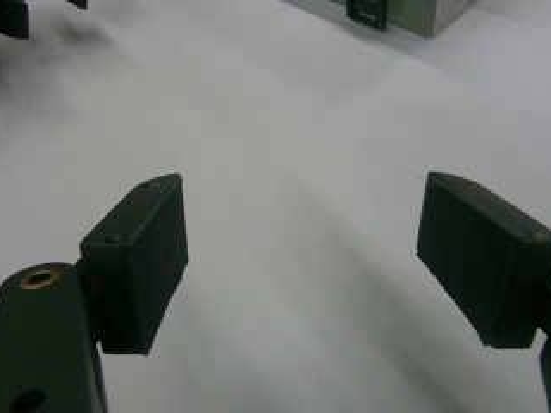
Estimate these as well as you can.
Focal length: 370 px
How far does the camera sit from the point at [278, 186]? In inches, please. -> 6.9 in
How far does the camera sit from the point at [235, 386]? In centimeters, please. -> 13.3 cm
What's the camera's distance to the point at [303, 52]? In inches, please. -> 8.8 in
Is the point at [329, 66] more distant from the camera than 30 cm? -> no
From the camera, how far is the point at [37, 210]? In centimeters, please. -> 21.2 cm
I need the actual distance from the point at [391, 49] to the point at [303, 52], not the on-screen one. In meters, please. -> 0.051 m
